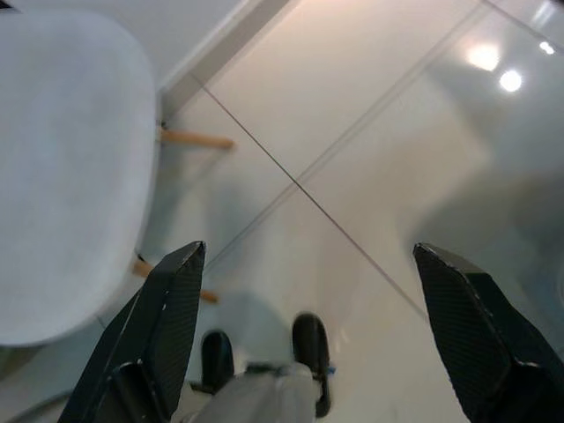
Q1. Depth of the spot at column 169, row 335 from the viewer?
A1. Approximately 7.9 cm.

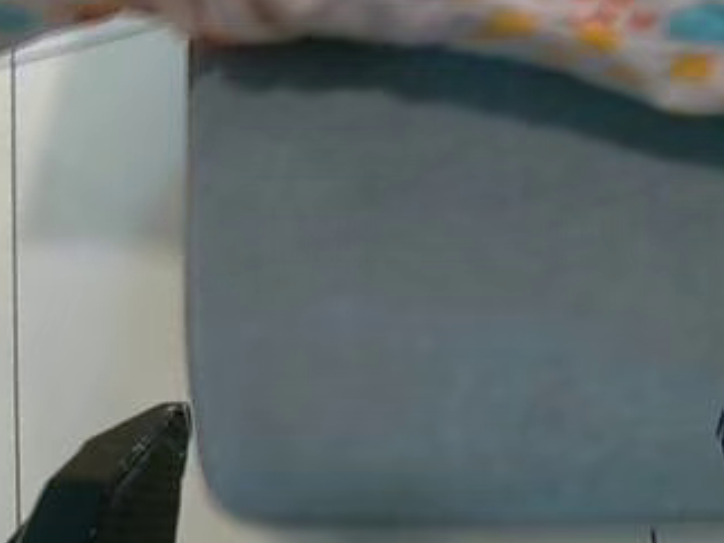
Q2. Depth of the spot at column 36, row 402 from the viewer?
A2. Approximately 92.5 cm.

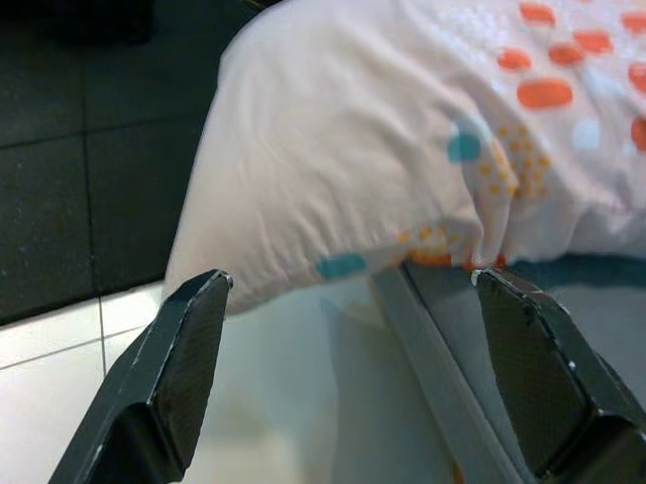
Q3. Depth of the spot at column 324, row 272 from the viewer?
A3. Approximately 30.7 cm.

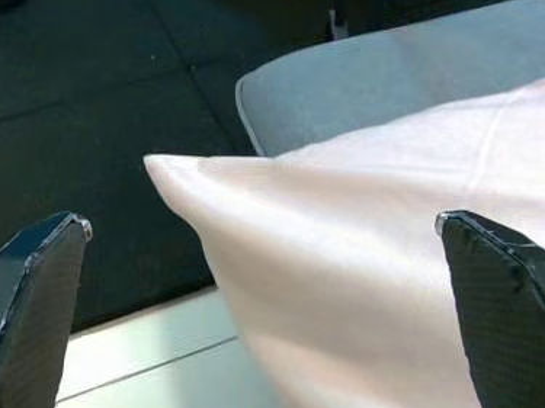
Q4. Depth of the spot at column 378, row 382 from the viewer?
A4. Approximately 21.8 cm.

